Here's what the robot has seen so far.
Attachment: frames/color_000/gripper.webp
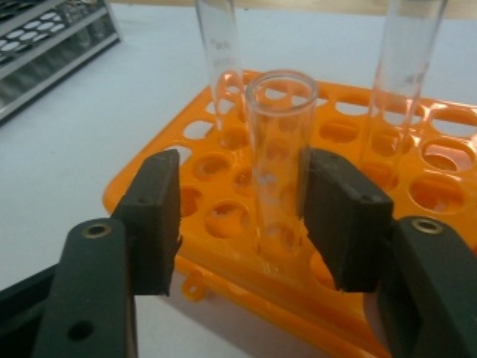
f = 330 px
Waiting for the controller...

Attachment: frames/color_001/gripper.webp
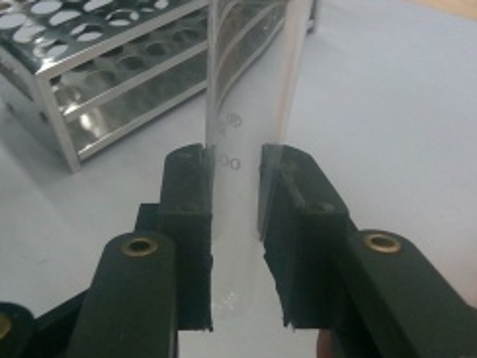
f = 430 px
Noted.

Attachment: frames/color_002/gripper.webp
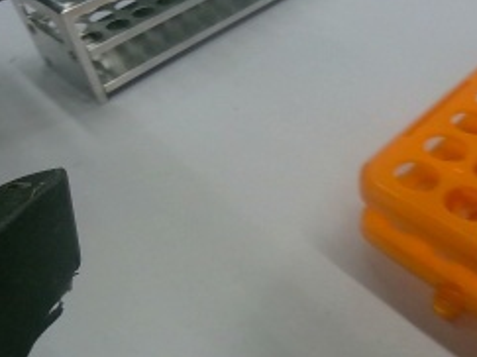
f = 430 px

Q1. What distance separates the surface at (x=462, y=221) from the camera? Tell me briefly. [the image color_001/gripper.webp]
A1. Around 23.4 cm.

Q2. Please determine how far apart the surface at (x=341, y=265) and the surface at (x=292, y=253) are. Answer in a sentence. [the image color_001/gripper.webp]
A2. I'd say 0.9 cm.

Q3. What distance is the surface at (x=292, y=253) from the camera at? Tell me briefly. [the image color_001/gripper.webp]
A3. Somewhere near 8.1 cm.

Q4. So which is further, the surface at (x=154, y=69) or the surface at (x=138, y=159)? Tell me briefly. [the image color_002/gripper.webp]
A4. the surface at (x=154, y=69)

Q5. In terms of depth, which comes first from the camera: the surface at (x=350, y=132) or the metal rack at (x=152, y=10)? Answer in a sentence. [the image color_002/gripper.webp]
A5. The surface at (x=350, y=132) is closest.

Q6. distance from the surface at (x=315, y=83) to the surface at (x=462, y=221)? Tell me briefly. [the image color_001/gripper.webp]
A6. About 14.3 cm.

